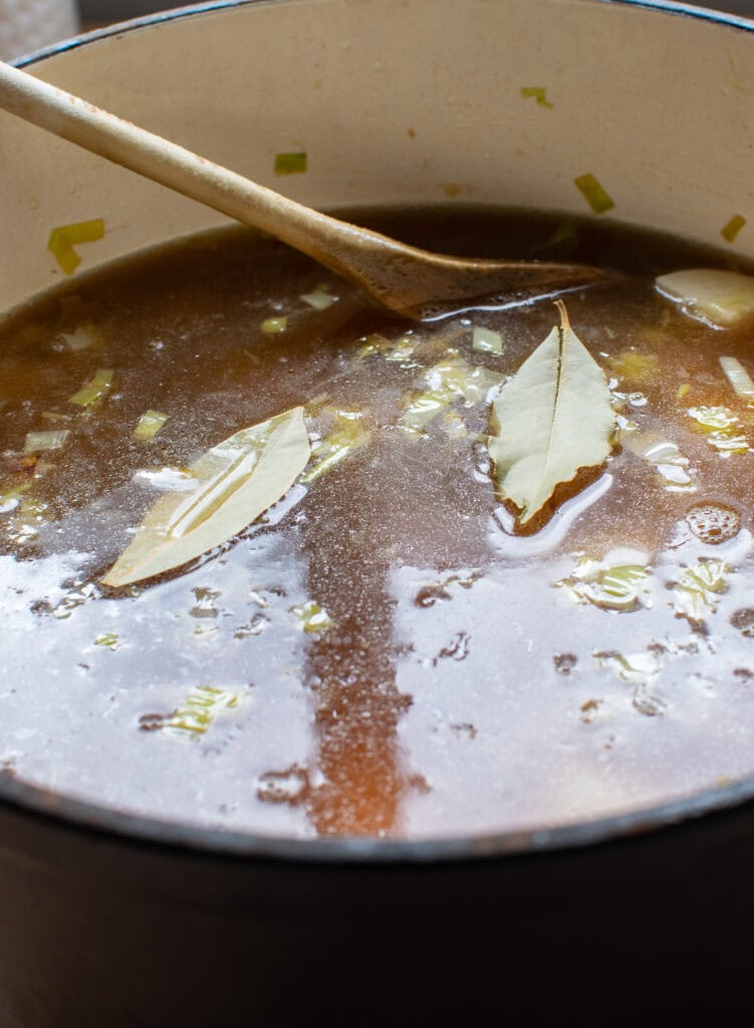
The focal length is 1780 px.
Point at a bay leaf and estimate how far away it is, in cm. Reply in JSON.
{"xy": [549, 420], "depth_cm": 45.2}
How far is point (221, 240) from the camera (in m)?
0.543
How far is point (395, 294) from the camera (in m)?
0.504
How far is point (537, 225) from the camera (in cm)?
54.7
